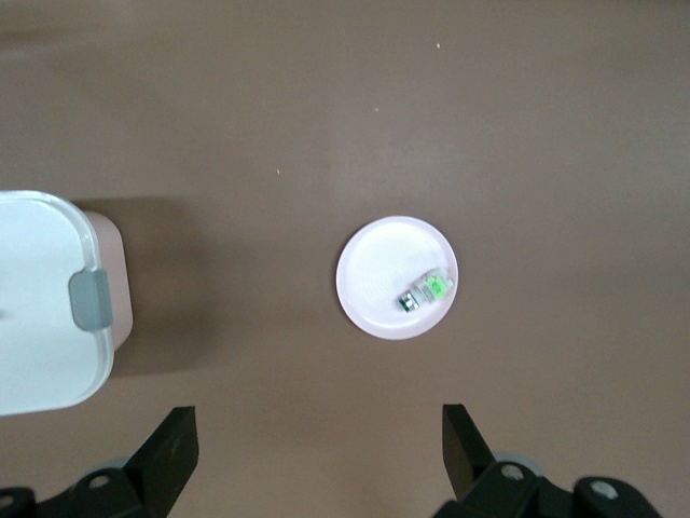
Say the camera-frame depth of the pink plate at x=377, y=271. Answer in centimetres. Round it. about 63 cm
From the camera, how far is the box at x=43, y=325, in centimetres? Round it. about 44 cm
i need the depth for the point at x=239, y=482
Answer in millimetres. about 650 mm
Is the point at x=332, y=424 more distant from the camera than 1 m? no
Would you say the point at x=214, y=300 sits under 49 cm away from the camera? no
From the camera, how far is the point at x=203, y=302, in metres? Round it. about 0.61 m
